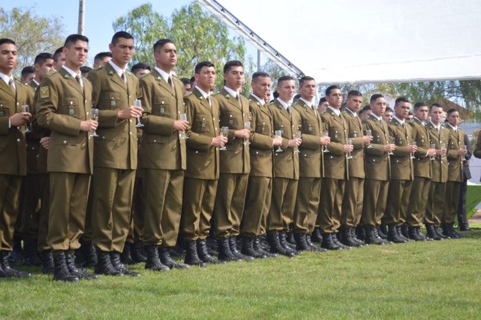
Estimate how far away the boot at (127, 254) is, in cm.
927.0
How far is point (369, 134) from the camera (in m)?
12.15
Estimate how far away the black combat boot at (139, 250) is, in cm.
942.0
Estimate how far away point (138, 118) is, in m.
7.97
